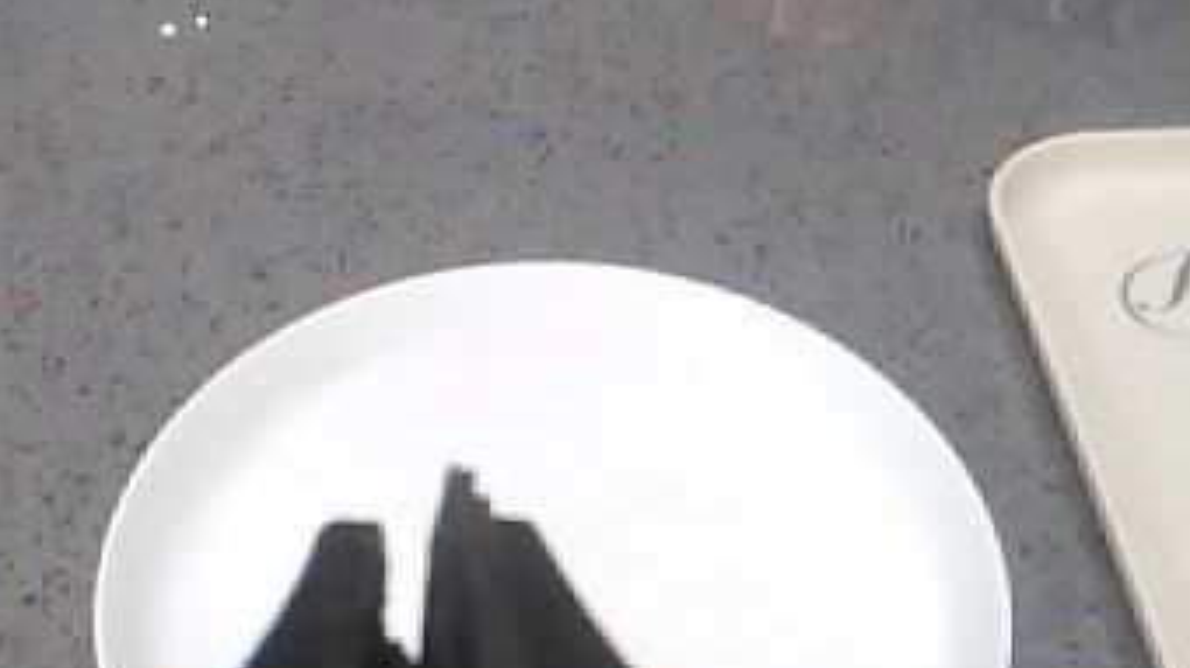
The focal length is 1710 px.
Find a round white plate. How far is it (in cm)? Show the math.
Location: (764, 522)
Edge pixels: (131, 479), (1006, 620)
Apparent span = √((1006 − 131)² + (620 − 479)²) = 886 px
Actual span ≈ 18.4 cm
Depth = focal length × actual span ÷ apparent span = 1710 × 18.4 ÷ 886 = 35.5 cm
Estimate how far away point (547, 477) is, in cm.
40.1
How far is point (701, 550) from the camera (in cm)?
38.0
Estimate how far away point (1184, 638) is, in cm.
34.8
